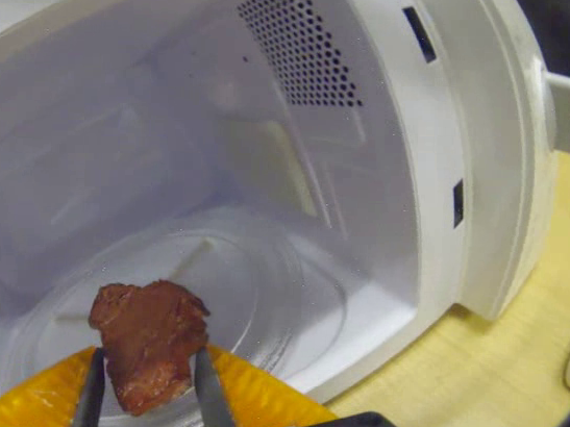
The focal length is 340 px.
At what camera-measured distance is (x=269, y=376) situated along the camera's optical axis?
0.109 metres

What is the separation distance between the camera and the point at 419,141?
0.412 feet

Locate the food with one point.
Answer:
(148, 343)

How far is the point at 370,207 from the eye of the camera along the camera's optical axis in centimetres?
15.9

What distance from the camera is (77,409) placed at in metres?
0.069

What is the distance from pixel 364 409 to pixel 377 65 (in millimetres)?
191

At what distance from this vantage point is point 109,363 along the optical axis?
4.32 inches

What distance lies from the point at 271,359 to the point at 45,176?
297mm

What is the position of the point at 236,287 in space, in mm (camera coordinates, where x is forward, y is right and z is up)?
(214, -30, -55)

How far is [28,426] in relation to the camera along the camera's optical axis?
5.2cm

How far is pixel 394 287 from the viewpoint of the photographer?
0.173 meters

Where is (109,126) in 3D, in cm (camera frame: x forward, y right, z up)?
(30.1, -17.4, 10.6)

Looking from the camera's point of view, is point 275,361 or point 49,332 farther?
point 49,332

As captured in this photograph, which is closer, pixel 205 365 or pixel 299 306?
pixel 205 365

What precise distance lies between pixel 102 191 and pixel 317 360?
286 mm

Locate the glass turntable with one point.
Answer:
(239,295)

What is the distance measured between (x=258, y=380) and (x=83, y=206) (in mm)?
296

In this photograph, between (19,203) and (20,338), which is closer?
(20,338)

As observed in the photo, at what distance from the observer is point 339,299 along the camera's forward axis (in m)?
0.187
